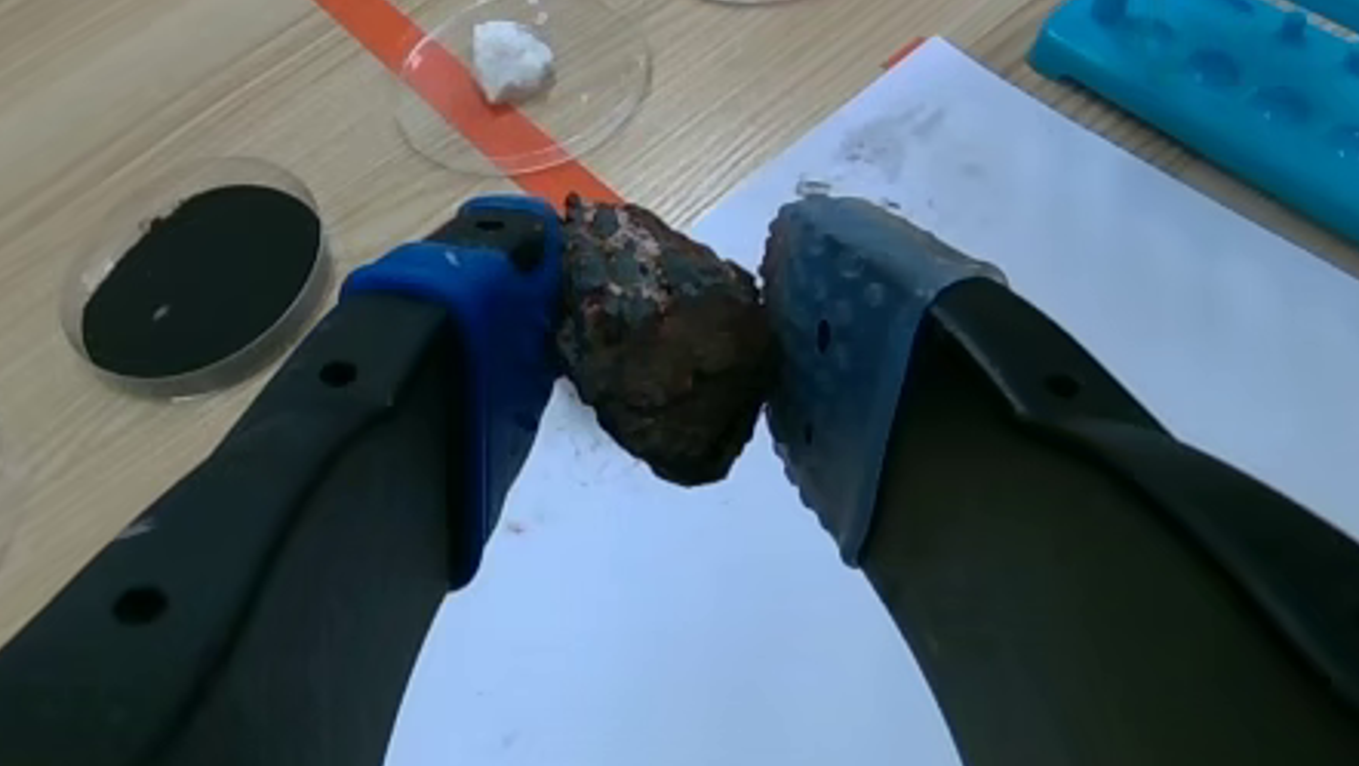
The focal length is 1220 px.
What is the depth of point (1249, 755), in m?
0.07
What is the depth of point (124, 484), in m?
0.35
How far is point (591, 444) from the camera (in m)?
0.33
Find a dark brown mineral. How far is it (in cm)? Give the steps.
Position in the image: (662, 333)
Opposite edges: (557, 335), (772, 352)
Size in the image = √((772 − 557)² + (352 − 335)²) = 216 px
Real size ≈ 2.5 cm
Distance from the camera = focal length × real size ÷ size in the image = 1220 × 2.5 ÷ 216 = 14.1 cm
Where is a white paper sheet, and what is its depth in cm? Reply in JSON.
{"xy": [677, 755], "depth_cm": 27.7}
